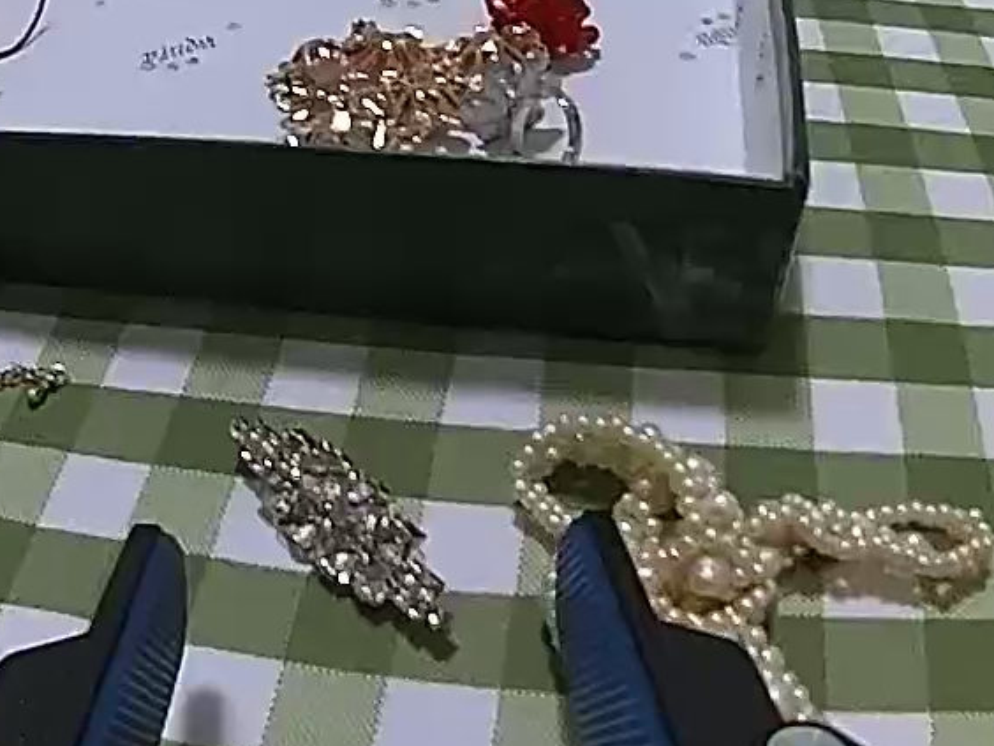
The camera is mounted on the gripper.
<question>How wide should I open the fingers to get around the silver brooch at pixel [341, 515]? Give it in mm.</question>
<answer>16 mm</answer>
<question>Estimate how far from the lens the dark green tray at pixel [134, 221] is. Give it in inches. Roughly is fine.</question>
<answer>7 in</answer>
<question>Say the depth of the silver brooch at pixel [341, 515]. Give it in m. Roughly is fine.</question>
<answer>0.15 m</answer>
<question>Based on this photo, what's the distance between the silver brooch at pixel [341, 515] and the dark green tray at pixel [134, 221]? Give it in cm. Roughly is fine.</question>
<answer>6 cm</answer>
